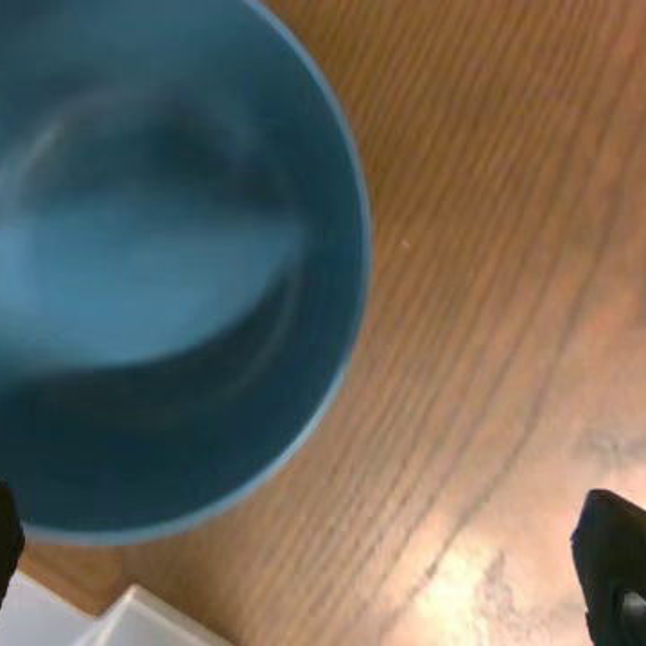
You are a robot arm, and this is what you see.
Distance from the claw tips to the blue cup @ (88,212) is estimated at 169 mm.
